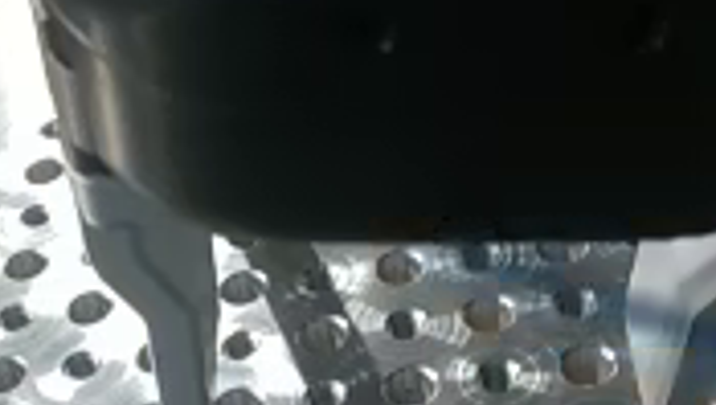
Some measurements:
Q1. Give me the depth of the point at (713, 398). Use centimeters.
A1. Roughly 18.7 cm from the viewpoint.

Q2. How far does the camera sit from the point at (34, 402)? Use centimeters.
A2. Close to 20.8 cm.

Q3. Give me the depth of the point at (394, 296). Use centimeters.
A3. Estimated at 21.5 cm.

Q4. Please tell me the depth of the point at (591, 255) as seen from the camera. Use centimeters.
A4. 21.5 cm from the camera.

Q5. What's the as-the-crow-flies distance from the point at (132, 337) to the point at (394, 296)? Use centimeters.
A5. They're about 4.7 cm apart.

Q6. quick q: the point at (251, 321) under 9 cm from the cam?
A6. no

